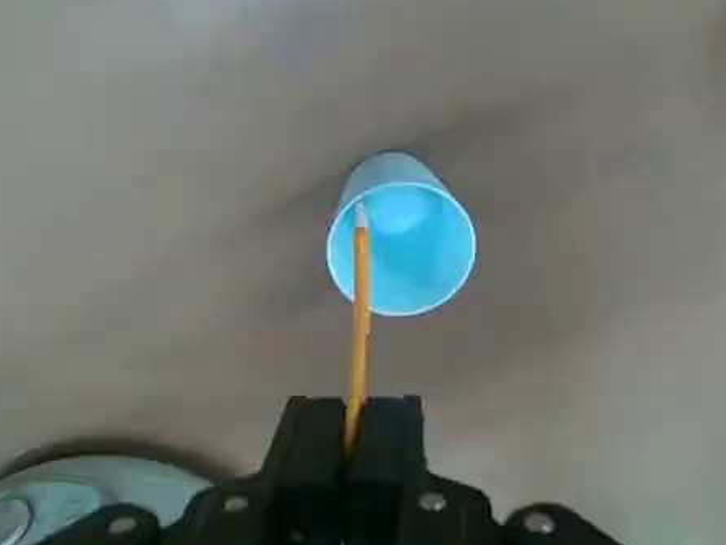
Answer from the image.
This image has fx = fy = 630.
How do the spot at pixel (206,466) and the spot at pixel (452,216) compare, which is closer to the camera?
spot at pixel (452,216)
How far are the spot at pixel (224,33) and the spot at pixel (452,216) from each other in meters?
0.163
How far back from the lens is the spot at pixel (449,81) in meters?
0.360
